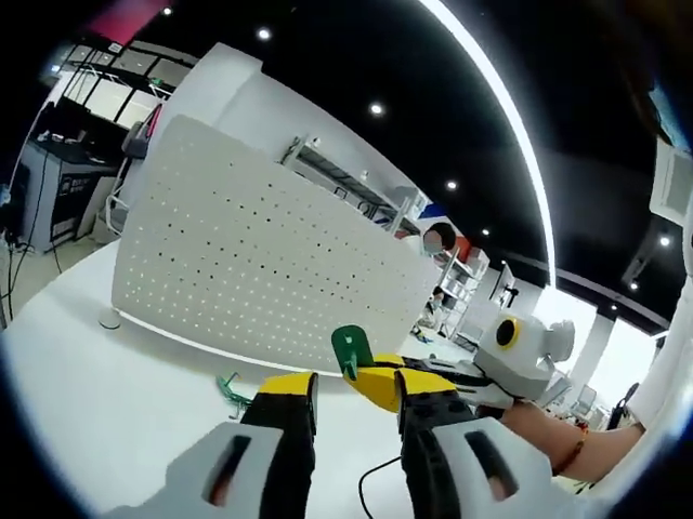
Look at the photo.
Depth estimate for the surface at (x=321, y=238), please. 41.4 cm
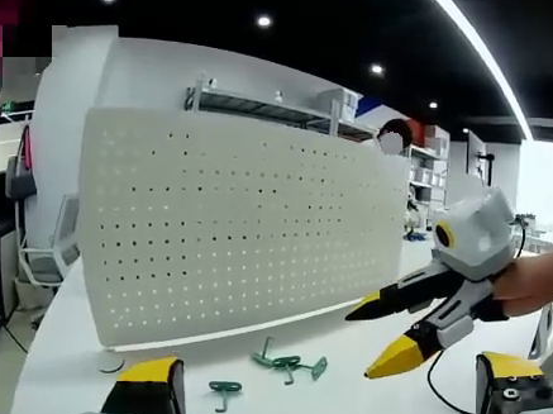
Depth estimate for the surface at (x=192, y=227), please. 39.9 cm
